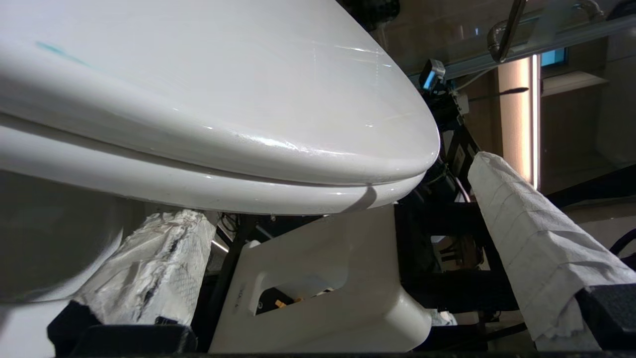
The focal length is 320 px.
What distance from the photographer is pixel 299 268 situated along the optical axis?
38.1 cm

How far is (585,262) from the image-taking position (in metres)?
0.079

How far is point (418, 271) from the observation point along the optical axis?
0.261 metres

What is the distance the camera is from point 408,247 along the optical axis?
275 mm

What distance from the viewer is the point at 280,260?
397 mm
